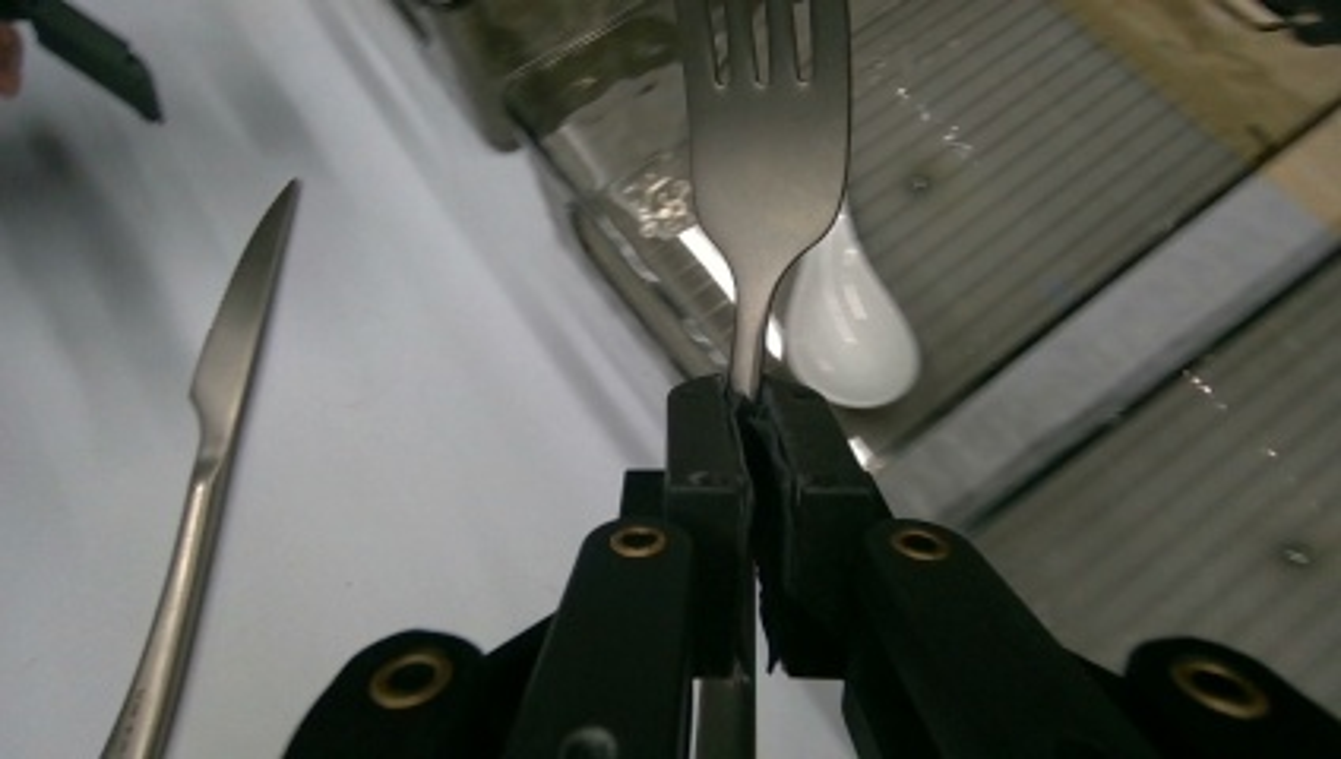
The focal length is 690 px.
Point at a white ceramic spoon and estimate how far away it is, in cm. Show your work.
Pixel: (849, 355)
Edge pixels: (785, 347), (886, 294)
Size in the image = sqrt((886 - 785)**2 + (347 - 294)**2) = 114 px
Physical size ~ 4.1 cm
Distance from the camera = focal length * physical size / size in the image = 690 * 4.1 / 114 = 24.8 cm
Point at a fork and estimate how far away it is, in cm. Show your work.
Pixel: (770, 109)
Edge pixels: (694, 199), (839, 199)
Size in the image = 839 - 694 = 145 px
Physical size ~ 2.0 cm
Distance from the camera = focal length * physical size / size in the image = 690 * 2.0 / 145 = 9.5 cm
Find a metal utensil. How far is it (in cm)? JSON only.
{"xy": [229, 352], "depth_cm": 26.3}
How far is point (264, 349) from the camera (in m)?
0.263
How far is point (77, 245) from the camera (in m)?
0.283
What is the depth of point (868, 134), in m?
0.282
